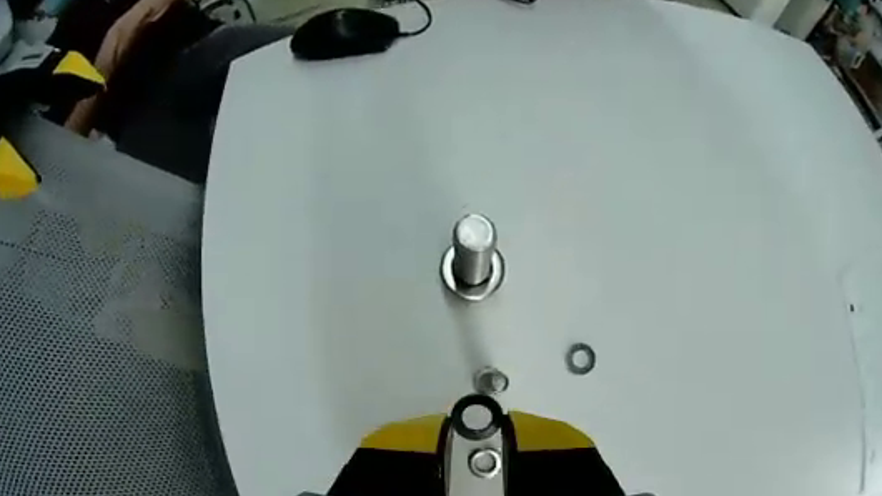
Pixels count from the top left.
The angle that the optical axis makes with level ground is 69 degrees.
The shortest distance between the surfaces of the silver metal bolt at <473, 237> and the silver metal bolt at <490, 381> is 2 inches.
